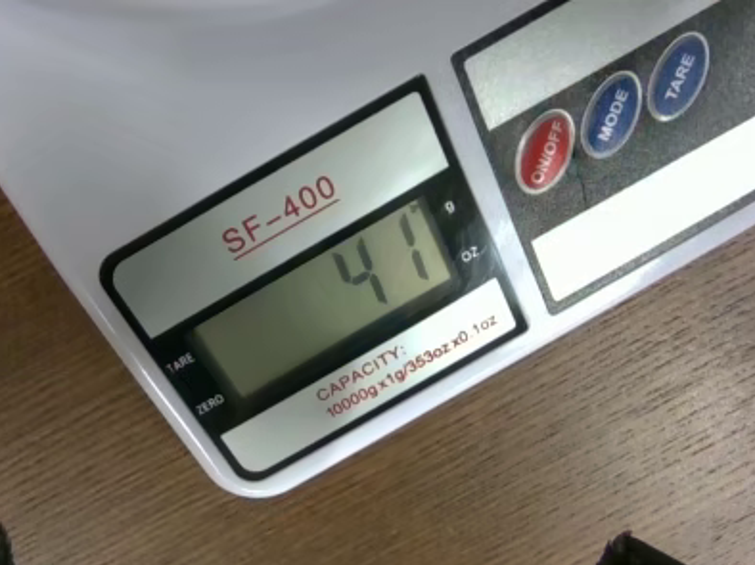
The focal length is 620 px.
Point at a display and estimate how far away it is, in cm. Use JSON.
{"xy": [384, 267], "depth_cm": 12.1}
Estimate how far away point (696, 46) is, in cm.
11.6
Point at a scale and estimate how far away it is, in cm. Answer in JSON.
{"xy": [345, 190], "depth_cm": 11.4}
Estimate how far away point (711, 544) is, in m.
0.170
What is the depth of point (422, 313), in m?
0.125
